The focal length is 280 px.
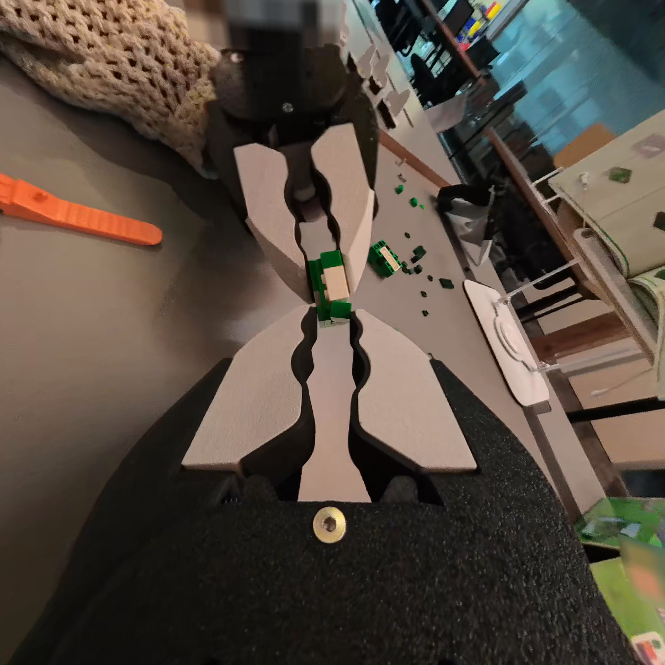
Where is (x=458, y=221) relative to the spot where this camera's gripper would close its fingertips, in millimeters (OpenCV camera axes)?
(289, -244, 495)

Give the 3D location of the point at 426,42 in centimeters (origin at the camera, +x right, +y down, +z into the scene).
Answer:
(116.1, -359.2, 345.9)

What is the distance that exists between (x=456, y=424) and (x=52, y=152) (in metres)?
0.257

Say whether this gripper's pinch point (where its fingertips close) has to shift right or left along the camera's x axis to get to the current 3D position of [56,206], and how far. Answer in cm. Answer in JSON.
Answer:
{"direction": "left", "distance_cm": 14.8}

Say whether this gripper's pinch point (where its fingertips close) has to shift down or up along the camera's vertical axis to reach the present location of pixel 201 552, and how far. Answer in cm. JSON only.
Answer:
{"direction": "down", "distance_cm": 4.6}

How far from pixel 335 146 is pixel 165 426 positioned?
0.509 feet

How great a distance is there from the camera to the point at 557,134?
354.4 cm

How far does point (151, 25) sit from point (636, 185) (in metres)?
0.537

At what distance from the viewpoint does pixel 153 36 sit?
177 millimetres

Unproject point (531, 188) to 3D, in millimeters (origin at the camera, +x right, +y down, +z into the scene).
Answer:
(1141, -823, 1600)

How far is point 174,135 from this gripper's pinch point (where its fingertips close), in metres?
0.189

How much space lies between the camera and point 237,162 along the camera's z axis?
0.151m

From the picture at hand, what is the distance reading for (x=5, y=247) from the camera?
135mm

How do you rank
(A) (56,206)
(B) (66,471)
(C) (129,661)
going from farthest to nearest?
1. (A) (56,206)
2. (B) (66,471)
3. (C) (129,661)

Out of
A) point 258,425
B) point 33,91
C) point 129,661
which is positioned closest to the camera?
point 129,661

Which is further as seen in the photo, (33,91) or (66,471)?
(33,91)

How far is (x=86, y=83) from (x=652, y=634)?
1.935 ft

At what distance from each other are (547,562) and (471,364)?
1.203 ft

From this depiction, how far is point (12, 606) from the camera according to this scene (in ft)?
0.315

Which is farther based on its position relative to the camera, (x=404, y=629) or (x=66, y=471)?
(x=66, y=471)

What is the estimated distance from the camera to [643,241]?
345 millimetres

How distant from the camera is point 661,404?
3.567 ft

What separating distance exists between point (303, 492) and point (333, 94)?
0.753 ft

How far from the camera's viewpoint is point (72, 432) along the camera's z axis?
123mm

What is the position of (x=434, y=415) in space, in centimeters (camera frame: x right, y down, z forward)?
(2.7, 2.2, 7.5)

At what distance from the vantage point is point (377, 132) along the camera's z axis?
0.502 ft

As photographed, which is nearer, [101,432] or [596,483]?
[101,432]
